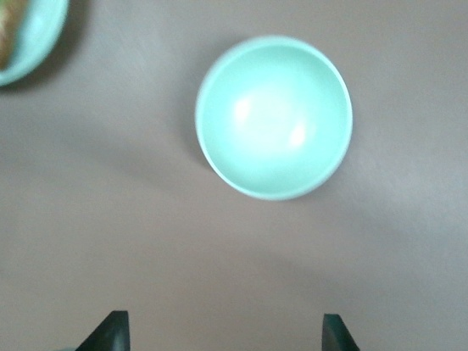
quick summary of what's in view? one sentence An empty mint-green bowl sits on a plain grey-brown surface, with part of another mint dish holding something brown at the top left.
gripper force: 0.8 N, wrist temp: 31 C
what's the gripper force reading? The gripper force is 0.8 N.
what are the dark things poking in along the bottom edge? They're the tips of the gripper's fingers.
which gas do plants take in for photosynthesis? Carbon dioxide
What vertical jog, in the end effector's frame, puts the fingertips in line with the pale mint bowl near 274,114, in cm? 14.0 cm up
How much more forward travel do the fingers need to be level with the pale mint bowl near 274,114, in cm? 18.0 cm
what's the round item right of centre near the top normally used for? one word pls Food
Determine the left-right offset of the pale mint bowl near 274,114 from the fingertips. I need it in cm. 3.8 cm right
